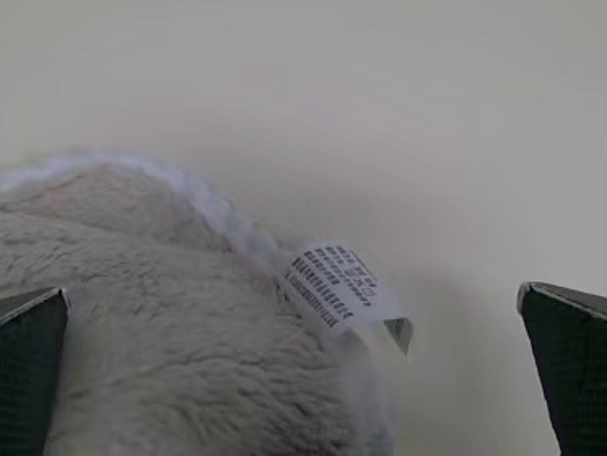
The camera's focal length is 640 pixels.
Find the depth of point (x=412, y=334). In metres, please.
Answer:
0.123 metres.
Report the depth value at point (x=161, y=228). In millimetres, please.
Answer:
116 millimetres.
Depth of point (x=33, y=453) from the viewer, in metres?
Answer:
0.075 metres.
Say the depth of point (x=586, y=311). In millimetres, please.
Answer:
87 millimetres.
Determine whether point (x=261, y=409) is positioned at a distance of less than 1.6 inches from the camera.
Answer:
Nope.
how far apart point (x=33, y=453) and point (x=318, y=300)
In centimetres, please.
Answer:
5.1 centimetres.
